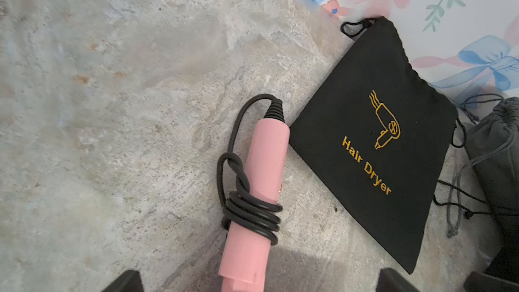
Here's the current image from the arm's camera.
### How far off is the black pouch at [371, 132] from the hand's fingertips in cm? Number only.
26.2

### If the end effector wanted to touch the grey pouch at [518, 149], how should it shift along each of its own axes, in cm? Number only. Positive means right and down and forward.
35.6, 7.3, 23.2

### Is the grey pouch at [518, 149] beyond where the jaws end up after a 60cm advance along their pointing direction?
no

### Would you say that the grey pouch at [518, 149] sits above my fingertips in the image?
yes

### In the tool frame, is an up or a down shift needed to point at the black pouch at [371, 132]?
down

